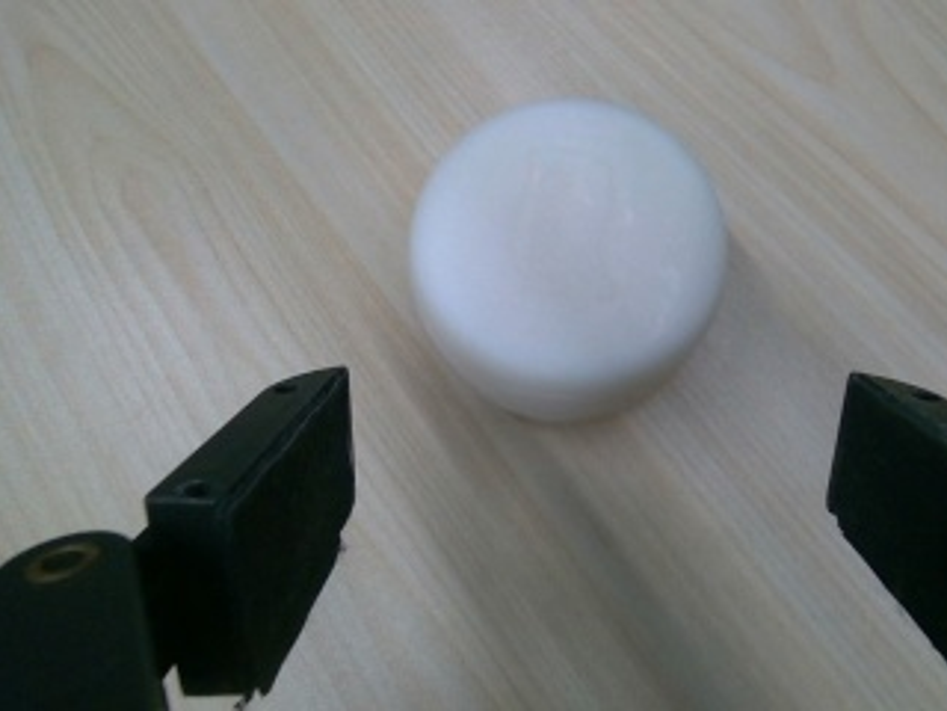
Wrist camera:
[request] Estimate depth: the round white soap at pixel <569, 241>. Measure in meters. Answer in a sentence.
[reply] Along the camera's viewing axis, the round white soap at pixel <569, 241> is 0.124 m out.
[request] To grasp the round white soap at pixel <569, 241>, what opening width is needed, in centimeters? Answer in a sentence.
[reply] The breadth of the round white soap at pixel <569, 241> is about 6.5 cm.
